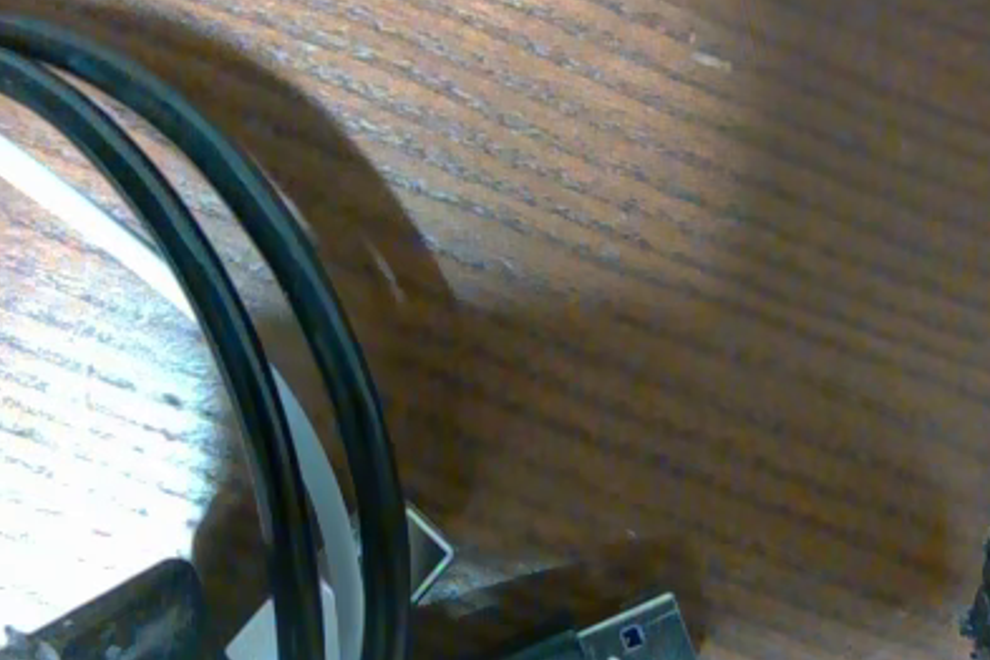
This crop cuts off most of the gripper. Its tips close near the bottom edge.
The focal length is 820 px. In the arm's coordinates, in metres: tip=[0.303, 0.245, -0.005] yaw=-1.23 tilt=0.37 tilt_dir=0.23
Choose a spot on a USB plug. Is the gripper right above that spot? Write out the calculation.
USB plug: at (618, 651)
Where the gripper would land: (570, 649)
Gap right in the picture ≈ 0.005 m
Gap up in the picture ≈ 0.000 m
Picture right, in the arm's axes = (cos(yaw), sin(yaw)) = (cos(-1.23), sin(-1.23)) = (0.334, -0.942)
Picture up, in the arm's axes = (-sin(yaw), cos(yaw)) = (0.942, 0.334)
Move = gap right × picture right + gap up × picture up = 0.005 × (0.334, -0.942) + 0.000 × (0.942, 0.334) = (0.002, -0.005) m
New position = tip + move = (0.303, 0.245) + (0.002, -0.005) = (0.305, 0.240) m
Length of the move = √(0.002² + (-0.005)²) = 0.005 m
Lined up (within 0.02 m)? 0.005 < 0.02, so yes
